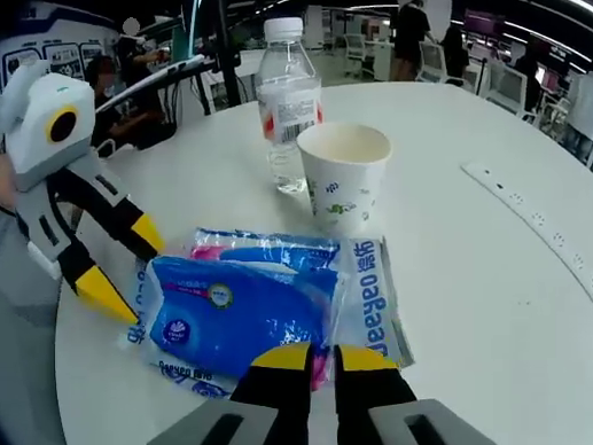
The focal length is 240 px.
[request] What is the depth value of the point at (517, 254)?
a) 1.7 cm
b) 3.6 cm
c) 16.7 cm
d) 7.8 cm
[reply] c) 16.7 cm
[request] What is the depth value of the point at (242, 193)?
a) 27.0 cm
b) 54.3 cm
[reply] a) 27.0 cm
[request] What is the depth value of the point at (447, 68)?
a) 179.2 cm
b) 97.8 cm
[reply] a) 179.2 cm
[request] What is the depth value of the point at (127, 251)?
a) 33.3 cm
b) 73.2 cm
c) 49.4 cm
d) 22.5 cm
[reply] d) 22.5 cm
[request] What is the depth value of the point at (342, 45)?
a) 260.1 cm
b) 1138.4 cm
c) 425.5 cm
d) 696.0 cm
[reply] c) 425.5 cm
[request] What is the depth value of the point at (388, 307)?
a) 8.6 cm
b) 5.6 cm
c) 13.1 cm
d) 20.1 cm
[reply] c) 13.1 cm
